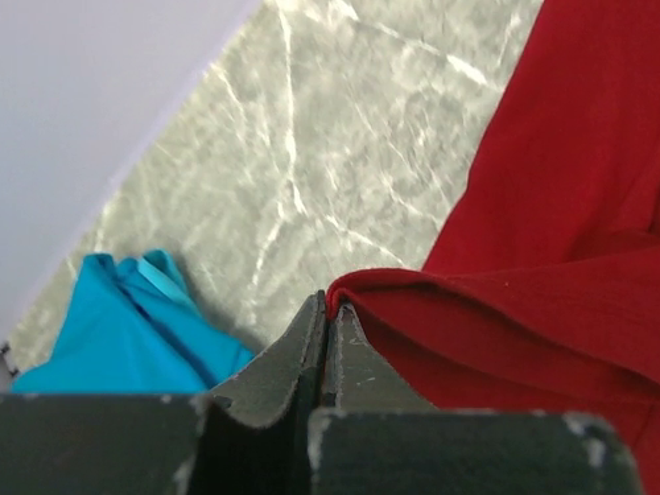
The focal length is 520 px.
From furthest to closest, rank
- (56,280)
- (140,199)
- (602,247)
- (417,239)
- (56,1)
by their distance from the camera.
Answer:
(56,280) → (140,199) → (56,1) → (417,239) → (602,247)

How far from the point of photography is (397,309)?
185 millimetres

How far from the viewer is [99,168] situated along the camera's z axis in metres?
0.457

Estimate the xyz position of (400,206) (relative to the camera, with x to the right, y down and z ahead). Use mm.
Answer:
(46, -26, 332)

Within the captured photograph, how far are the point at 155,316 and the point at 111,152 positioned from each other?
166 millimetres

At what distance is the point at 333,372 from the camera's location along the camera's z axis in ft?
0.304

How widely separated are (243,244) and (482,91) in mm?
199

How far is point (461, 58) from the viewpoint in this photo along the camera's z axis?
0.325 metres

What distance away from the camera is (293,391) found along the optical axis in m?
0.081

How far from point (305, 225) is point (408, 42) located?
0.142 meters

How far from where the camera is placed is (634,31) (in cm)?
27.0

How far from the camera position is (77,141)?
16.80 inches

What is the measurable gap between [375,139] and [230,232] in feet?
0.438

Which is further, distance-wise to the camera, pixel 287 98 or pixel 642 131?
pixel 287 98

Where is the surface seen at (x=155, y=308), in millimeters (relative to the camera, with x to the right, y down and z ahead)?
(-124, 43, 374)

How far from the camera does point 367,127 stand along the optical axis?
35.2cm

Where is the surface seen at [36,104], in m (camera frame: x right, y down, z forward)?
(-0.215, -0.105, 0.386)

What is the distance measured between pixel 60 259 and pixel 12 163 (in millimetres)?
117

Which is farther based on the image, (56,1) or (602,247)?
(56,1)

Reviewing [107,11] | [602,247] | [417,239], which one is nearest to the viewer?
[602,247]

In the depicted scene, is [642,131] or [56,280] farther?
[56,280]

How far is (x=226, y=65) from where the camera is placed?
42.5 cm

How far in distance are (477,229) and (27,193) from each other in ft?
1.196
